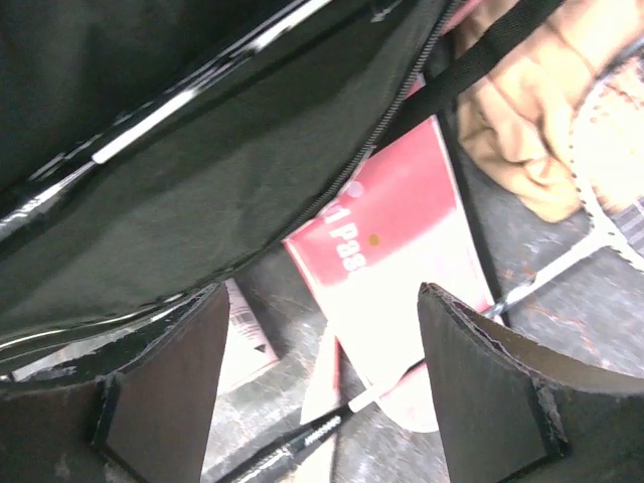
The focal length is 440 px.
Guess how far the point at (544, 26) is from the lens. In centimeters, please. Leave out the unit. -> 30.8
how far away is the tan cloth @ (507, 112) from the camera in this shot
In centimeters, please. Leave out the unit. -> 30.0
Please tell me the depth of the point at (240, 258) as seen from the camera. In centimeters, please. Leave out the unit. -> 25.2
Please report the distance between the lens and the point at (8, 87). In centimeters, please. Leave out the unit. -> 22.3
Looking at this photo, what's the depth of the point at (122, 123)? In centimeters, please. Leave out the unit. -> 27.5
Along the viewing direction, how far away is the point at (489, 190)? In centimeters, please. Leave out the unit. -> 33.6
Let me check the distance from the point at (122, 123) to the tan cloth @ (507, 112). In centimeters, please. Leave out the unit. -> 25.7
